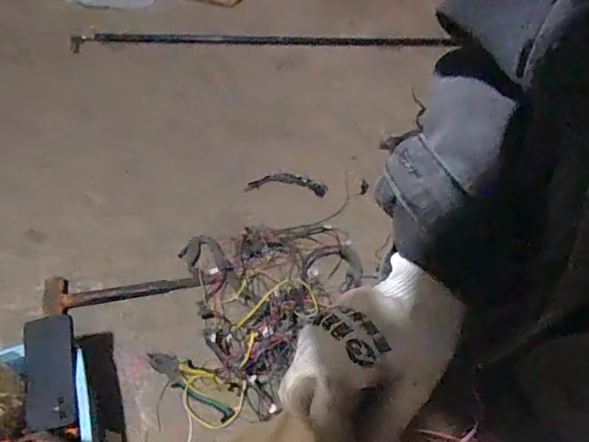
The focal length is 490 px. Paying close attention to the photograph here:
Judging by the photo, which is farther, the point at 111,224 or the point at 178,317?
the point at 111,224

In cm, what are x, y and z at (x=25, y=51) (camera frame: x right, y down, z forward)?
(-70.4, -44.2, 129.8)

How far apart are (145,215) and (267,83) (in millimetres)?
503

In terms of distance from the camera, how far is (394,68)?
56.02 inches

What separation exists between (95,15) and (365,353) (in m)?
1.43

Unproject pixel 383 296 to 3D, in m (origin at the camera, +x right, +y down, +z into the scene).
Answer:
(0.058, 0.049, 0.315)

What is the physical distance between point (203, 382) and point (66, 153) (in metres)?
0.70

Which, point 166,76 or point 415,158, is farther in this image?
point 166,76

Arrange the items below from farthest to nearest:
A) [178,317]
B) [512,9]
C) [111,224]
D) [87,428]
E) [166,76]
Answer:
[166,76]
[111,224]
[178,317]
[87,428]
[512,9]

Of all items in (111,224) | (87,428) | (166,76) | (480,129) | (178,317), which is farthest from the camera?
(166,76)

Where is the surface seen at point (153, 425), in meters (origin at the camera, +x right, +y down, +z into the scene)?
(-0.234, 0.338, 0.805)

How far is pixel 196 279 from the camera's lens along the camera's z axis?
975 millimetres

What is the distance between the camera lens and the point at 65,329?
72.7cm

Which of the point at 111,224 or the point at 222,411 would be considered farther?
the point at 111,224

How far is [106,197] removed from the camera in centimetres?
108.2

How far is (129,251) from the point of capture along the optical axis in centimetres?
104.1

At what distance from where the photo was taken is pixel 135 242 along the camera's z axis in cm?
105.2

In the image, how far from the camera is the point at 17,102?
1191 mm

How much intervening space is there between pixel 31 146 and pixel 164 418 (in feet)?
2.43

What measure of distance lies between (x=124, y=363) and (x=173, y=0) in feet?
3.47

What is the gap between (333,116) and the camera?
52.98 inches

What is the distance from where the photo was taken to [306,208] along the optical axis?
117.4cm

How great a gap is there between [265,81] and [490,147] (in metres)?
1.07
